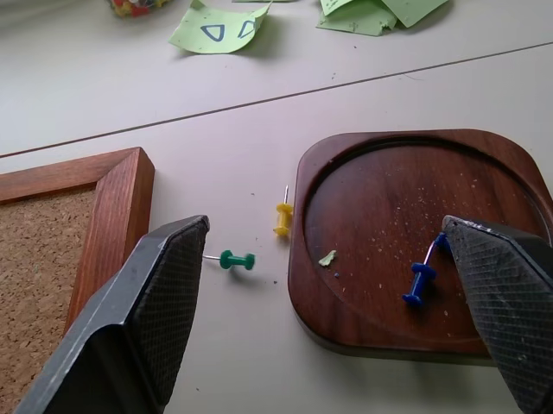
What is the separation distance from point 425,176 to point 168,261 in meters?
0.111

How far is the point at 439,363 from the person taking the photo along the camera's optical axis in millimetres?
109

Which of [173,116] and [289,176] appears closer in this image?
[289,176]

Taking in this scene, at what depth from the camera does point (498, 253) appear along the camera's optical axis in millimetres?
76

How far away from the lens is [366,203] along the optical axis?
135 mm

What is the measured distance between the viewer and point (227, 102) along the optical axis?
199 millimetres

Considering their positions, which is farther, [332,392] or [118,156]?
[118,156]

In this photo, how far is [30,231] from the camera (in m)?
0.151

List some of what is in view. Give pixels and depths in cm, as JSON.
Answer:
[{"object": "white table", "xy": [217, 370], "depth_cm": 11.5}, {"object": "green pushpin", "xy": [235, 260], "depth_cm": 13.2}, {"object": "yellow pushpin", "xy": [283, 218], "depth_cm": 14.3}, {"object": "brown tray", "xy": [483, 156], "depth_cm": 14.0}]

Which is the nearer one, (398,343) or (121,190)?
(398,343)

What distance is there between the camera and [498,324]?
0.249ft

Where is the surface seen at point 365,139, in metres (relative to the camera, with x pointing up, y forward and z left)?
(0.031, 0.151, -0.042)

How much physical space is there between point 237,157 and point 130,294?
118 mm

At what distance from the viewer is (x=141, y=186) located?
154 mm

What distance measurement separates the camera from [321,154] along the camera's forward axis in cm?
14.8

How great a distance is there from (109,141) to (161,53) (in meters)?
0.090

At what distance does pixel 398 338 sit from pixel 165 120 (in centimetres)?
16.4

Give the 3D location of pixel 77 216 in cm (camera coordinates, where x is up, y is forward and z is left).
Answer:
(-0.4, 15.1, 8.7)
